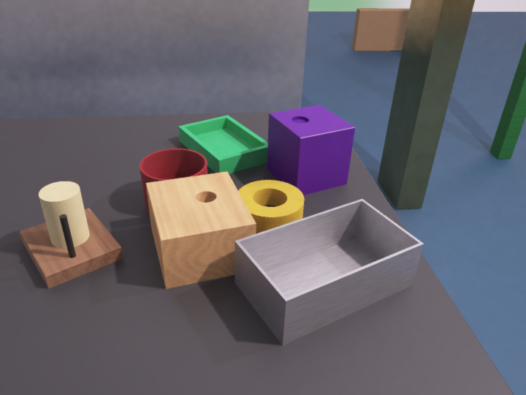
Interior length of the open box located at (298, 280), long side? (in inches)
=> 4.6 inches.
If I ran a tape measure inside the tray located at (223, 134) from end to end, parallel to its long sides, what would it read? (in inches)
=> 3.5 inches.
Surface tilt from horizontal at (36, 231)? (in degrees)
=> 0°.
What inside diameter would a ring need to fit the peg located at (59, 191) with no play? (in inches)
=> 1.2 inches.
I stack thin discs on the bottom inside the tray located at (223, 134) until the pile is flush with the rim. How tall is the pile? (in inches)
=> 0.6 inches.
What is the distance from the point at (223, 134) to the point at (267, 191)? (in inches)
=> 6.1 inches.
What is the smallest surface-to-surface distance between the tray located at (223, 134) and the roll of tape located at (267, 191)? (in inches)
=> 2.1 inches.
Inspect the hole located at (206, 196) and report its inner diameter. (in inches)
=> 0.7 inches.
